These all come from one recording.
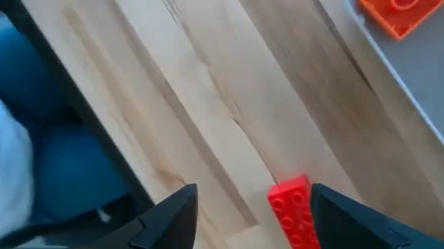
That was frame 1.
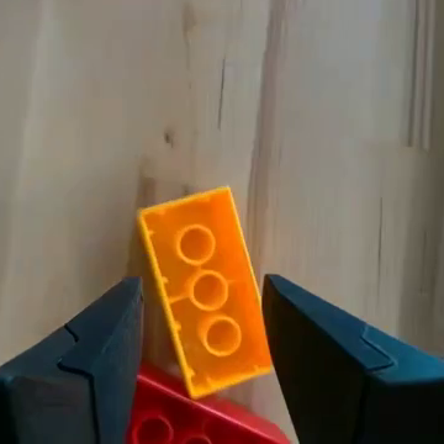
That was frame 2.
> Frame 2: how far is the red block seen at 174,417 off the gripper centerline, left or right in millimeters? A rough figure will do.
left 9mm
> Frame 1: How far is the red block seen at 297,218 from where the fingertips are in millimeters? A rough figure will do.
107mm
